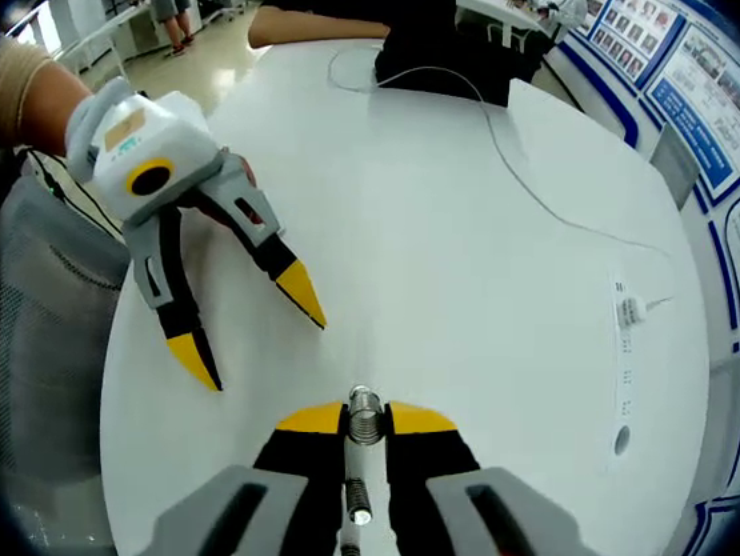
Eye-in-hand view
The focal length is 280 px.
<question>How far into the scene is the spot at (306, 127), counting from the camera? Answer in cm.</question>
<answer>29.6 cm</answer>
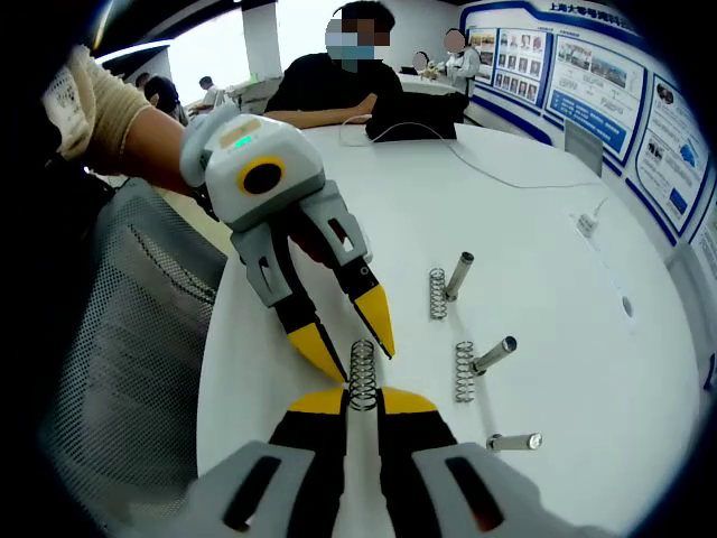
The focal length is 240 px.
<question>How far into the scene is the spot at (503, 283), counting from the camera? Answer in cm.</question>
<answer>23.2 cm</answer>
